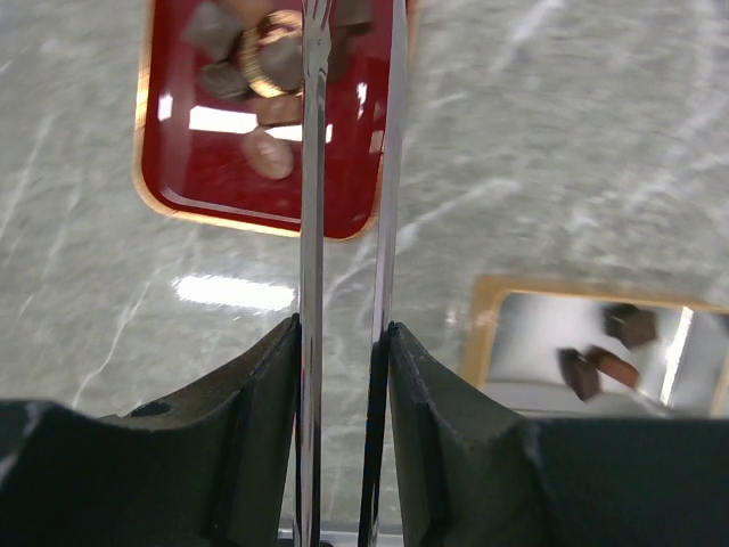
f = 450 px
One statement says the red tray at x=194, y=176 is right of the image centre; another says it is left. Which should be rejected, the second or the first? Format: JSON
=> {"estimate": "the first"}
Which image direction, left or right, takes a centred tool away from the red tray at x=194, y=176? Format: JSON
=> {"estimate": "right"}
